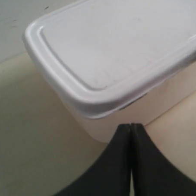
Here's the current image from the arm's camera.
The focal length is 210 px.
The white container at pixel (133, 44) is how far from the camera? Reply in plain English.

The white container at pixel (133, 44) has a depth from the camera of 16.0 centimeters.

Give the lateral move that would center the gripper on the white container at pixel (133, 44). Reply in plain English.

The left/right displacement of the white container at pixel (133, 44) relative to the tool tip is 0.2 centimeters to the right.

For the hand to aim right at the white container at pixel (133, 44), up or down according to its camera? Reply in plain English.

From the wrist cam's viewpoint, getting the tool on the white container at pixel (133, 44) means going up.

